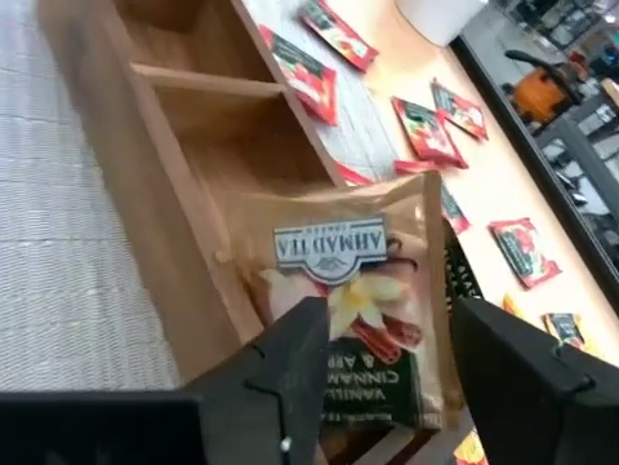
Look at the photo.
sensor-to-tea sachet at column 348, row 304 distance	118 mm
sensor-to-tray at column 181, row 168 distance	135 mm
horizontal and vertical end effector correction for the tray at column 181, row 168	left: 66 mm, up: 28 mm
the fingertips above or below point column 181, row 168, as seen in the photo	below
